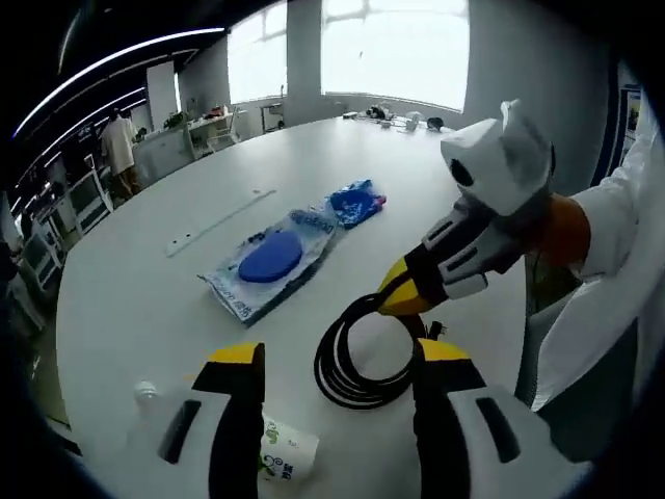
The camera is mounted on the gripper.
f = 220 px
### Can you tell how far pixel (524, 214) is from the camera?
10.2cm

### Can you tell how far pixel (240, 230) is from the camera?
38.4cm

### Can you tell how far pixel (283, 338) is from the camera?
23.2cm

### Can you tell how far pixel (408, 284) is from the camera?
17.1cm

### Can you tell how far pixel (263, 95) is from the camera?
283.7cm

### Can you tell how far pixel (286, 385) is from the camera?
19.0cm

